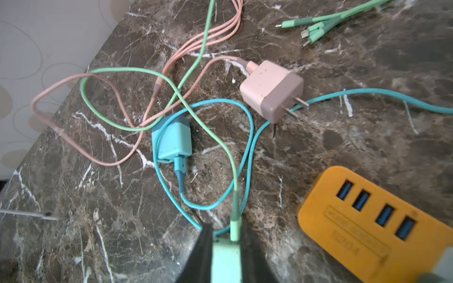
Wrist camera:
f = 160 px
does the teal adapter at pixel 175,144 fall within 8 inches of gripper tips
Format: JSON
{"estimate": true}
